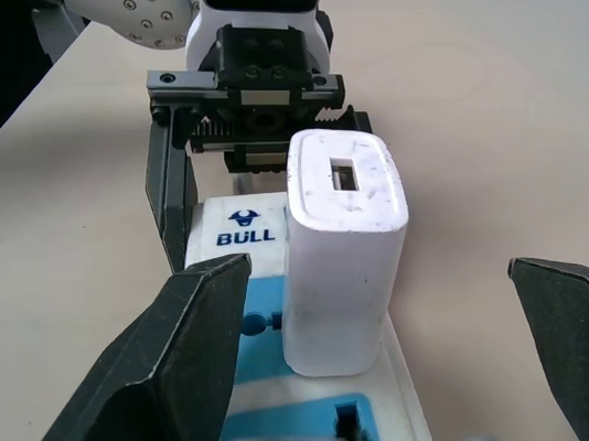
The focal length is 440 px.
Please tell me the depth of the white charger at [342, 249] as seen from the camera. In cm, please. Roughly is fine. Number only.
9

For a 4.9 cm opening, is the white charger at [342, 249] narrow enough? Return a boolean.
True

